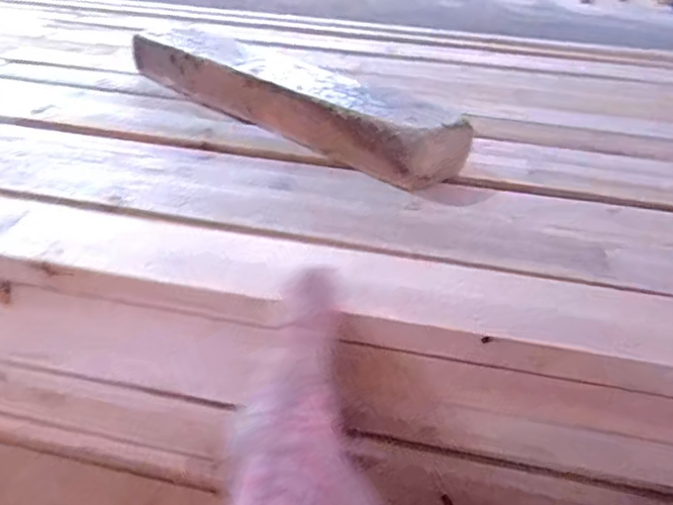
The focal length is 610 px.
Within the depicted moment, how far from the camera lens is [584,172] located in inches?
21.47

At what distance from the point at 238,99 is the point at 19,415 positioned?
1.101 feet

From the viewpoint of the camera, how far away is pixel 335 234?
1.330 ft

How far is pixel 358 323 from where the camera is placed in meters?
0.298

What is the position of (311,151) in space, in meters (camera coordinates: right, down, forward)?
(-0.022, -0.088, 0.526)

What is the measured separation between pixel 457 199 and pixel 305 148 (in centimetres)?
14.4

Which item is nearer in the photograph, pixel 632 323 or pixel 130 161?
pixel 632 323

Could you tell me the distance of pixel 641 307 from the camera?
32.0 centimetres

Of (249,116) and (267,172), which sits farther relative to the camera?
(249,116)

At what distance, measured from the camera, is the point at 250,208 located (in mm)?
430

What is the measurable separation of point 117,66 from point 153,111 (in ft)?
0.595

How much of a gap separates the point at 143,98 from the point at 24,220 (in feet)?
1.020

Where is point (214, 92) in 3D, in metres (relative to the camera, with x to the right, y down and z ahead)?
(-0.124, -0.162, 0.609)

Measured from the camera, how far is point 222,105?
61.3cm

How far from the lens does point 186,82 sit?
637 mm

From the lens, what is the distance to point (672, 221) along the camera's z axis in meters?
0.444

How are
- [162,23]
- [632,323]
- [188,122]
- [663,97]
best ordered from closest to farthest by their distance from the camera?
[632,323], [188,122], [663,97], [162,23]

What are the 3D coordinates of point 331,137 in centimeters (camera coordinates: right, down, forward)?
(-0.5, -9.7, 51.1)

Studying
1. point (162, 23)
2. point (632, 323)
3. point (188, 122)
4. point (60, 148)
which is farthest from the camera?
point (162, 23)

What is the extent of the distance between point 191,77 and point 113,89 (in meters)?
0.105

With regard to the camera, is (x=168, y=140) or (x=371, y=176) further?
(x=168, y=140)

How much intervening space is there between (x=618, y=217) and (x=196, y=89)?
42.1 cm

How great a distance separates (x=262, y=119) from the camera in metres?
0.567
